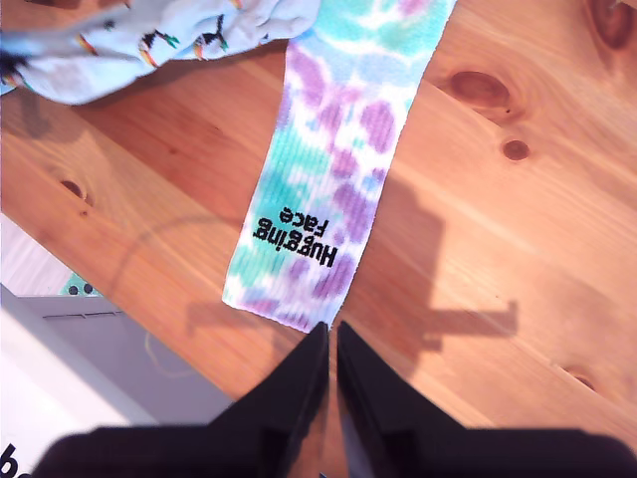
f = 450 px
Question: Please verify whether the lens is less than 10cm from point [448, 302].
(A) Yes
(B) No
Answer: B

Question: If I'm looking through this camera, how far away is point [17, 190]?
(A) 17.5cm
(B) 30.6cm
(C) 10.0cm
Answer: B

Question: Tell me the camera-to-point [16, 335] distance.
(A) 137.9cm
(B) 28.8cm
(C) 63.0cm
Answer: B

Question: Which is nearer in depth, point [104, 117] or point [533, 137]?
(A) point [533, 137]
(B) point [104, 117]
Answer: A

